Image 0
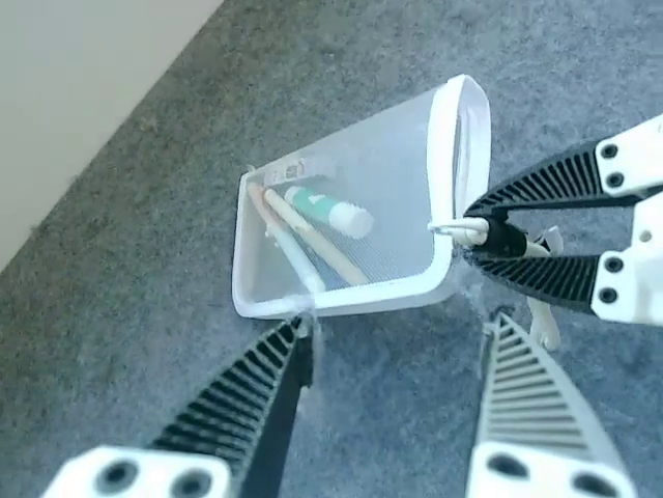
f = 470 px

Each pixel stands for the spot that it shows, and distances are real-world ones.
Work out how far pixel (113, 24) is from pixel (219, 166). 17.1 cm
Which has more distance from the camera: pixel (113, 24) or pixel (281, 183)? Pixel (113, 24)
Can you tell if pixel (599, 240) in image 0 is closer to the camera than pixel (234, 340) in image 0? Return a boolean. True
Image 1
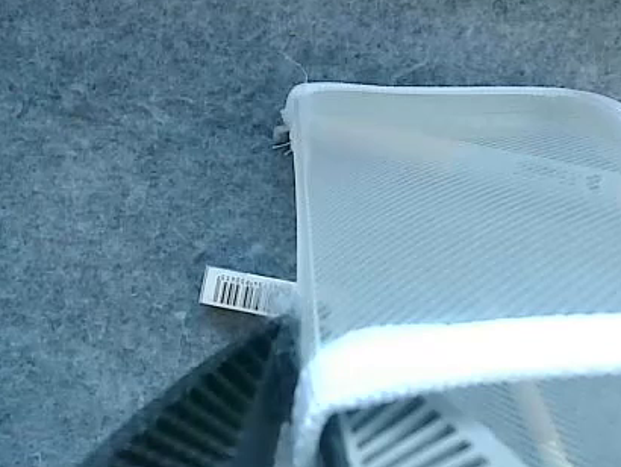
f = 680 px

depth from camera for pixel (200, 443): 9.8 cm
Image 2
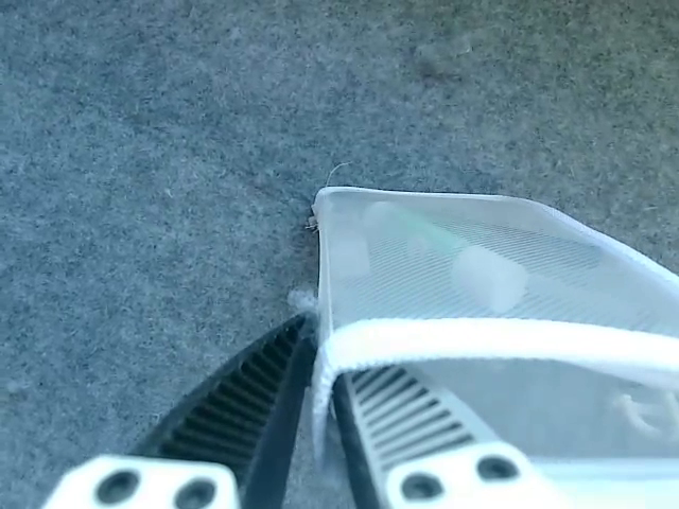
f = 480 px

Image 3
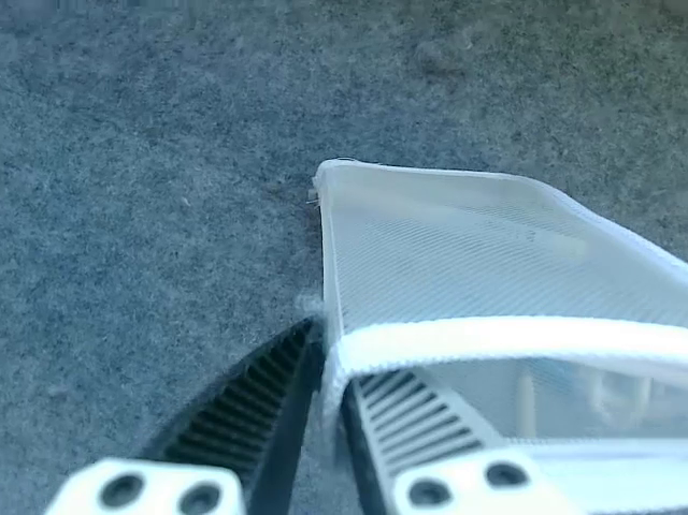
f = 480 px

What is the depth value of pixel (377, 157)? 30.6 cm
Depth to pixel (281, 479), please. 9.3 cm
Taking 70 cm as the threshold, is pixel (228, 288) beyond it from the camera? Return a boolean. False
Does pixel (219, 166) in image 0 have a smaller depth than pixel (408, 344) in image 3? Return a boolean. False
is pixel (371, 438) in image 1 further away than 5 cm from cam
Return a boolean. True
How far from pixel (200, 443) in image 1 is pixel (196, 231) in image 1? 19.5 cm
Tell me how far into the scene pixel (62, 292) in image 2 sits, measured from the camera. 27.5 cm
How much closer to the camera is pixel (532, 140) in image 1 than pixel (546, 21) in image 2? 4.5 cm
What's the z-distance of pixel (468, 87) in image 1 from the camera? 28.8 cm
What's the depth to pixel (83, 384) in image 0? 40.3 cm
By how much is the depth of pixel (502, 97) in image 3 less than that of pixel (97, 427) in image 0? 7.2 cm
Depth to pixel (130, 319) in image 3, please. 29.3 cm
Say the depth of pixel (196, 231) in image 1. 28.8 cm
